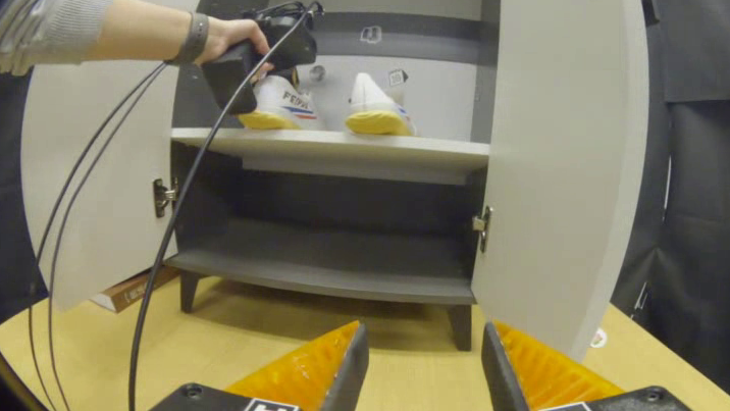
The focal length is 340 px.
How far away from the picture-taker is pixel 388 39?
0.605 metres

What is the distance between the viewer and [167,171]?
0.430m

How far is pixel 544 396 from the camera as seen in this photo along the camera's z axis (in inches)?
2.97

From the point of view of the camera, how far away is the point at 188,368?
342mm

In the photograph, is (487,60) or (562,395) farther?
(487,60)

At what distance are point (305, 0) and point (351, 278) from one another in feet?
2.230

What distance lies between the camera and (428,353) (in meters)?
0.428

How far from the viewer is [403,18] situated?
58.9 cm

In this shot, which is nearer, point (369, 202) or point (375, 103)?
point (375, 103)

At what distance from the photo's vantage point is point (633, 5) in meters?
0.096

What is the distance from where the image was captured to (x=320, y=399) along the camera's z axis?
8.9 centimetres

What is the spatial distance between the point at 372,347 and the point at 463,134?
1.583 ft

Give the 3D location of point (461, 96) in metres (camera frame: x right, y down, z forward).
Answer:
(0.189, -0.253, 0.610)

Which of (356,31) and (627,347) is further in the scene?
(356,31)

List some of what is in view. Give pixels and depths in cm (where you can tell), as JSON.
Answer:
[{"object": "small box", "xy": [122, 294]}, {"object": "low shelf", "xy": [320, 268], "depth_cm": 45.1}]

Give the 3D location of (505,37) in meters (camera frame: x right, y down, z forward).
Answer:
(0.157, -0.230, 0.315)

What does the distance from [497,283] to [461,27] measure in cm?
58.6

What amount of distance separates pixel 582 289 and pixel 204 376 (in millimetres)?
437
